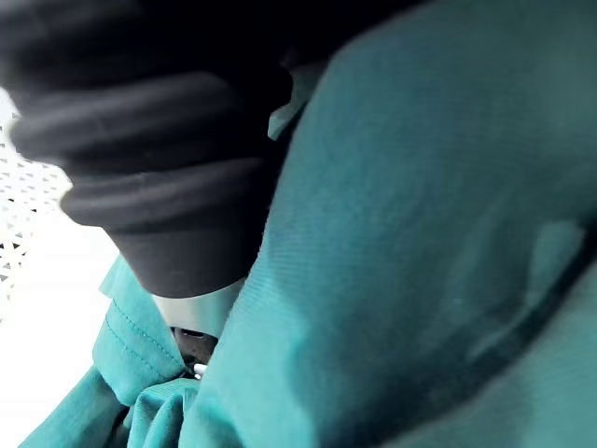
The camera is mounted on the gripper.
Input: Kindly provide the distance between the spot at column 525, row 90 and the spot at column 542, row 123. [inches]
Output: Around 0.3 inches
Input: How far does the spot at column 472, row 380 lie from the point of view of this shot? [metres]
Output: Around 0.053 metres
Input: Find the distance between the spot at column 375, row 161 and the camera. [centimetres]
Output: Around 6.3 centimetres
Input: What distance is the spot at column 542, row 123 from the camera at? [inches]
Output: Around 2.2 inches
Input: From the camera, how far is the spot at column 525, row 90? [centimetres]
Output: Around 5.6 centimetres
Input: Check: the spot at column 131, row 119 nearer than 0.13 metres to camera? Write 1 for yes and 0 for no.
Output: 1
